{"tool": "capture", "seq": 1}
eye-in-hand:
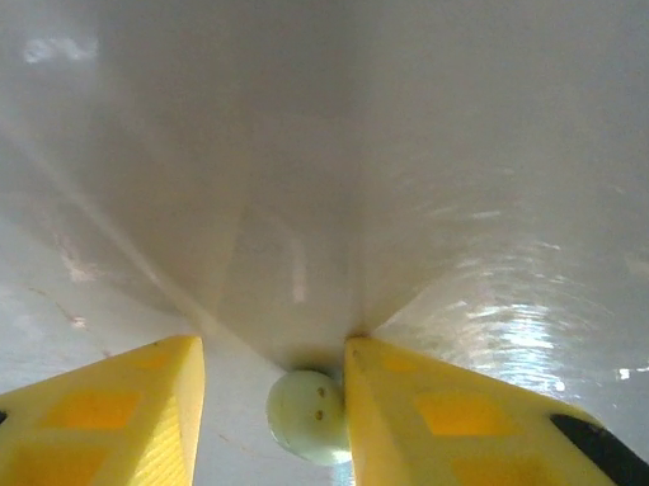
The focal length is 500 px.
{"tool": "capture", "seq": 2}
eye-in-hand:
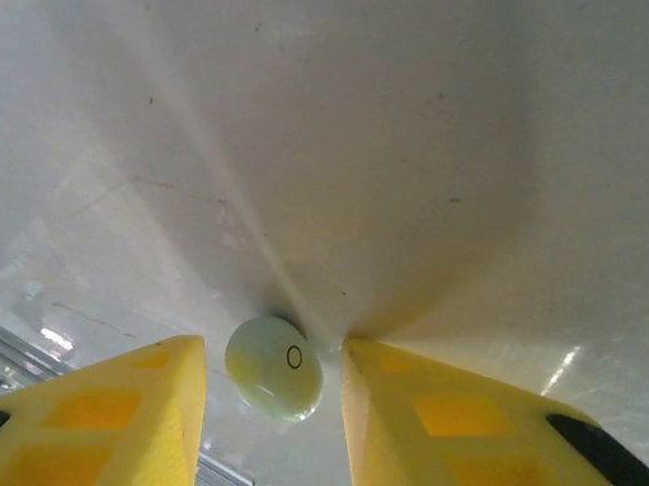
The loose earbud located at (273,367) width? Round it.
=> 2 cm, roughly.
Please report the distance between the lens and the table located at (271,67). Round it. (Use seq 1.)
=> 5 cm, roughly.
